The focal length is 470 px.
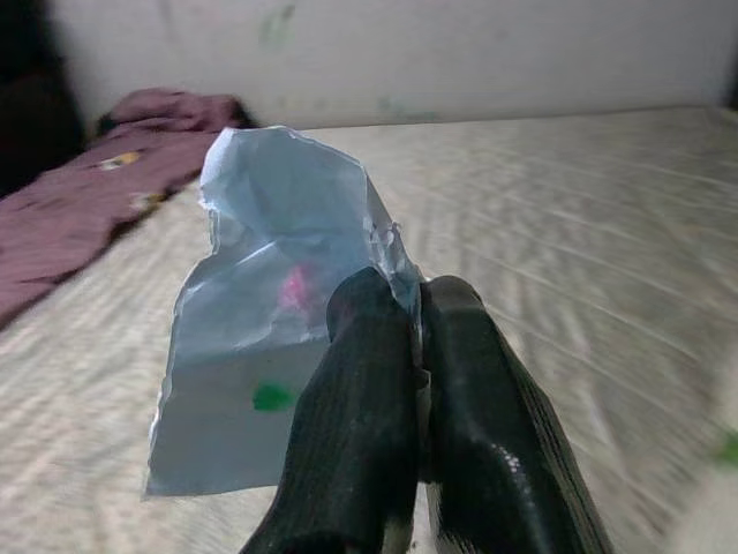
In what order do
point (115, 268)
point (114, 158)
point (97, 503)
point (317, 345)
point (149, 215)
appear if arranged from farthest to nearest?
point (114, 158)
point (149, 215)
point (115, 268)
point (97, 503)
point (317, 345)

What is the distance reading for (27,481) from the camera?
1.529ft

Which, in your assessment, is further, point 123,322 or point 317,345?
point 123,322

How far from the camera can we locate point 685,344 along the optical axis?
20.59 inches

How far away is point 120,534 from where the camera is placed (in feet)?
1.334

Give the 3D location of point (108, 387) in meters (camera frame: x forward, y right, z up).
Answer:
(0.566, -0.314, -0.136)

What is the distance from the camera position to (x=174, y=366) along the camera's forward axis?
4.47 inches

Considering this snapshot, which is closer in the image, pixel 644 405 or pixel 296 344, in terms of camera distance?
pixel 296 344

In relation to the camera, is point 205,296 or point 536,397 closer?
point 536,397

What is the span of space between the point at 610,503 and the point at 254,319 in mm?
392

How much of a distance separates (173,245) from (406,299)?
0.847 meters

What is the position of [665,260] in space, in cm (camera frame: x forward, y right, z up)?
(65.7, 41.9, 2.0)

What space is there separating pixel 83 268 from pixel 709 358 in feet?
3.064

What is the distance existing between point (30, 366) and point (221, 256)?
2.140 ft

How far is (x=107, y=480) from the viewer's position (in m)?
0.454

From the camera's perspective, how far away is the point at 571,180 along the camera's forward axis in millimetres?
897

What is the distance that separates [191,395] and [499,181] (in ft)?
2.907

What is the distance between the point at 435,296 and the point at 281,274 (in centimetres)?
4.5

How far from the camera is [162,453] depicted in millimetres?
112

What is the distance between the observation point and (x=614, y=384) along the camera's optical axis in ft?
1.590

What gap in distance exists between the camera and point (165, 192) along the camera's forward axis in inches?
41.23

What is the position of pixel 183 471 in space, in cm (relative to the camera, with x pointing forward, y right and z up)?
(11.2, -4.4, -4.7)

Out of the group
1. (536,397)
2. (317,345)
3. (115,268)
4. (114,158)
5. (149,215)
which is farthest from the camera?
(114,158)
